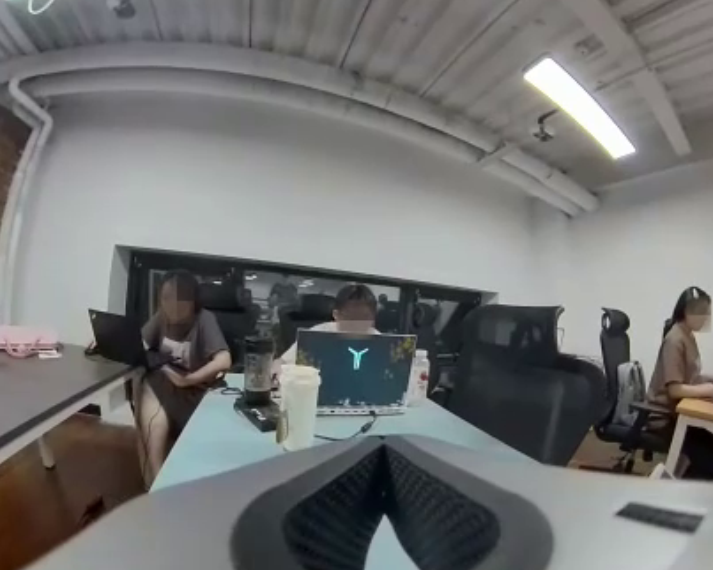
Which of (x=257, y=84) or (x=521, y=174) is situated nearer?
(x=257, y=84)

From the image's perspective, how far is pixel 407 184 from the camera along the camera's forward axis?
221.6 centimetres

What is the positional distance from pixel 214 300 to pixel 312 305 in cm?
60.7

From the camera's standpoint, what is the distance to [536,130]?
1.529 meters

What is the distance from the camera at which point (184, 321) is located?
3.804 ft

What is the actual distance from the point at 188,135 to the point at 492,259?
9.389 feet

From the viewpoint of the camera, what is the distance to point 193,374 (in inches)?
44.23

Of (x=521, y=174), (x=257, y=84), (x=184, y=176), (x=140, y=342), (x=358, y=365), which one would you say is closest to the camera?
(x=358, y=365)

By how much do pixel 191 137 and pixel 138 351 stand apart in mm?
1636

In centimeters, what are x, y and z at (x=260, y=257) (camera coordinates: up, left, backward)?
(20.0, 67.7, -184.1)

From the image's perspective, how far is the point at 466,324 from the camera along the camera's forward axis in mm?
811

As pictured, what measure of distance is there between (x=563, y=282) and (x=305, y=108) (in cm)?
294.2

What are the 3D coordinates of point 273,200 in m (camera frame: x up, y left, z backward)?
(0.617, 0.603, -1.872)

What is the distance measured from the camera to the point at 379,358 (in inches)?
28.84

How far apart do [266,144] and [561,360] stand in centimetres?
215.9

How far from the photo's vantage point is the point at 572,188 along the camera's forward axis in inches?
78.93

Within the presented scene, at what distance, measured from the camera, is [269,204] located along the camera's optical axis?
1.865 meters

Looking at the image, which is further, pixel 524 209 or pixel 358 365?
pixel 524 209

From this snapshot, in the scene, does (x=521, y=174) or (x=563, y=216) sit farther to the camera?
(x=563, y=216)

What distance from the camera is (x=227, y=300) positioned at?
61.95 inches

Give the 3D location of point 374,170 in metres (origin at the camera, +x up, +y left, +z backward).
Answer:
(0.943, -0.142, -2.122)

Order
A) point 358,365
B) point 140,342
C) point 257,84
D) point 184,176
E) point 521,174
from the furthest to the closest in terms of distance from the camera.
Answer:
point 521,174, point 184,176, point 257,84, point 140,342, point 358,365

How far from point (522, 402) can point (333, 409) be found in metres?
0.510
